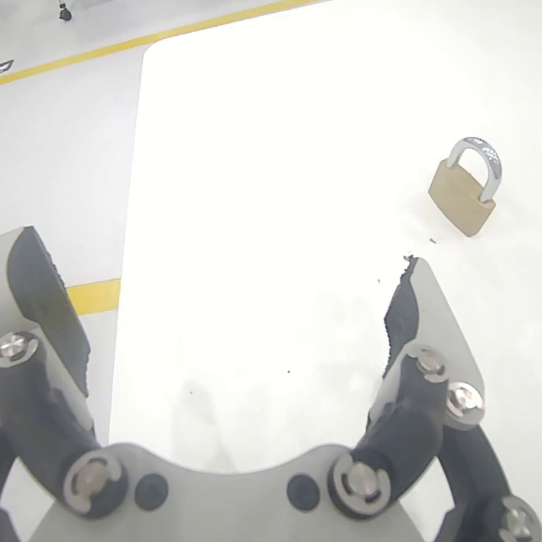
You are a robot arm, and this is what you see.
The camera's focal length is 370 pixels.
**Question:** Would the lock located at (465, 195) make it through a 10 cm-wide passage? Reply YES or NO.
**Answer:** YES

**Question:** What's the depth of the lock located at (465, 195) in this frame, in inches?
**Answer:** 9.0 in

